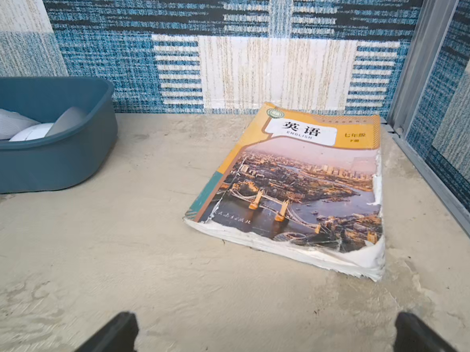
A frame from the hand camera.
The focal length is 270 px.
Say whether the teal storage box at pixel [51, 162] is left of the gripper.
yes

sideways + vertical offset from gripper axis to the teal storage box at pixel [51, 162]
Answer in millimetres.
Shift 222 mm to the left and 22 mm down.

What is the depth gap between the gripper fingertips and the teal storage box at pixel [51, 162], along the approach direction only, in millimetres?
189 mm ahead.

